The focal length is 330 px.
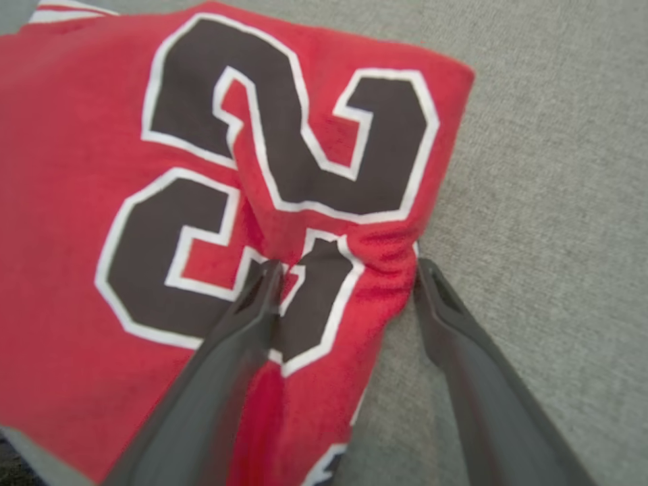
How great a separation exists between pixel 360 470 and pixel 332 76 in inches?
4.21

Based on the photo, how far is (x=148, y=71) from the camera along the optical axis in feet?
0.314

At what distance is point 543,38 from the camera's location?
133mm

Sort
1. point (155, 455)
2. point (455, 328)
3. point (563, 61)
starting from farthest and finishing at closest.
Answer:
point (563, 61) > point (455, 328) > point (155, 455)

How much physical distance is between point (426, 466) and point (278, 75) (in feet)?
0.376

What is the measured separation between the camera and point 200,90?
0.307 feet

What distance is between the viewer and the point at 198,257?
9.5 centimetres

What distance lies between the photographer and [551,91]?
0.398 feet

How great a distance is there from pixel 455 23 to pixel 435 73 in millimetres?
90

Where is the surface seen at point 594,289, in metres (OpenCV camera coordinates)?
(0.079, 0.014, 0.093)

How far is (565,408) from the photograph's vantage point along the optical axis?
0.278 ft

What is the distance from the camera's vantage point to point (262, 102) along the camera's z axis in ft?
0.308

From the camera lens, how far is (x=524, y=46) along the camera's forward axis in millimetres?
133

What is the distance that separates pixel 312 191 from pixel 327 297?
1.16 inches

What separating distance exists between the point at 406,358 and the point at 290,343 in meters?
0.035

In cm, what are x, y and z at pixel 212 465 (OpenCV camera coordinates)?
(-2.0, 4.1, 6.1)

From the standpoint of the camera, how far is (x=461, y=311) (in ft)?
0.270

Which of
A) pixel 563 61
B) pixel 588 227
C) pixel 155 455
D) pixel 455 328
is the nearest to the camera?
pixel 155 455

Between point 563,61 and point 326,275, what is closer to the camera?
point 326,275

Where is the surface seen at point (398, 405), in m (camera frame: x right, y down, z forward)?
(0.021, 0.045, 0.092)

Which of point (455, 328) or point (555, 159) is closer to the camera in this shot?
point (455, 328)

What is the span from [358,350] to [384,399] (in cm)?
2.2
